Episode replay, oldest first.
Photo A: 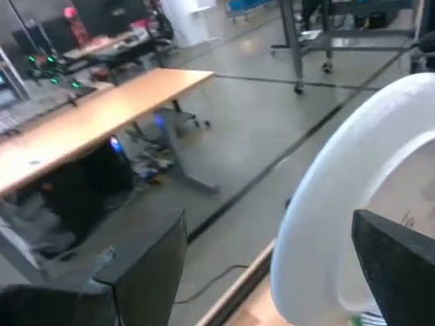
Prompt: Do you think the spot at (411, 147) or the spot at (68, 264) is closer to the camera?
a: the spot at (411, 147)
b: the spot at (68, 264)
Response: a

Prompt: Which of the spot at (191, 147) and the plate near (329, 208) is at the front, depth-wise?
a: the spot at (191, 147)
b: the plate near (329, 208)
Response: b

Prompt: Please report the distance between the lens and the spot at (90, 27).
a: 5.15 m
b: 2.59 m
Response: b

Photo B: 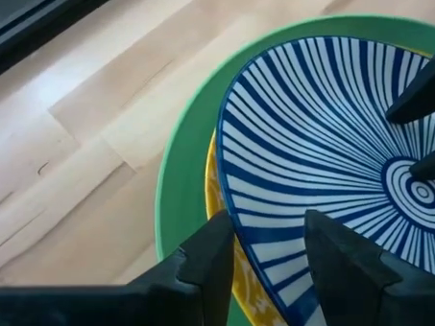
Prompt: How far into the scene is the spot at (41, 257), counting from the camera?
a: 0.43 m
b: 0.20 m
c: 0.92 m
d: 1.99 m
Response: b

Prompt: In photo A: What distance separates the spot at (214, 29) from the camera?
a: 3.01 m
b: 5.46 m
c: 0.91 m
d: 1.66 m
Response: b

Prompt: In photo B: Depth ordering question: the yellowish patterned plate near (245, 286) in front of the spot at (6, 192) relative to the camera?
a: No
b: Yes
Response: b

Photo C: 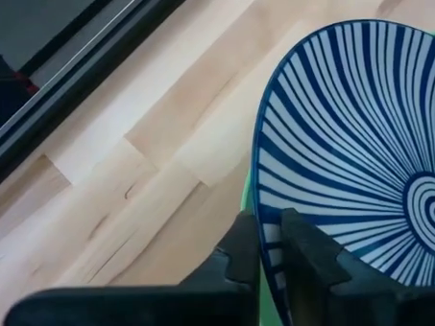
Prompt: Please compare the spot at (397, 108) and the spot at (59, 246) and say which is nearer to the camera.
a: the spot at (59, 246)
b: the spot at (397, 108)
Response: b

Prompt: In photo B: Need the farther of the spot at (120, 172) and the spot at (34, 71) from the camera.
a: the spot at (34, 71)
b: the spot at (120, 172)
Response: a

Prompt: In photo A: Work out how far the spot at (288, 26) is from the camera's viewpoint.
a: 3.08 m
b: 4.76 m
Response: a

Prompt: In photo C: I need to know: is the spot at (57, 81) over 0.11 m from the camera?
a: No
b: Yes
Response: b

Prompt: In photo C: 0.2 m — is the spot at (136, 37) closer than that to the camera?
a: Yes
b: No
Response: b

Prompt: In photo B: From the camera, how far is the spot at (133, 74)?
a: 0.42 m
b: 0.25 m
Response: b

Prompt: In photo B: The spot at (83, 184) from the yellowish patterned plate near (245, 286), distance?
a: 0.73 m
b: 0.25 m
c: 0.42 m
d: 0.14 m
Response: d

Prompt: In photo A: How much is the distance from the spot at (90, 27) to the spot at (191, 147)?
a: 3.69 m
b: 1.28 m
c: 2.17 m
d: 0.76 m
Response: b

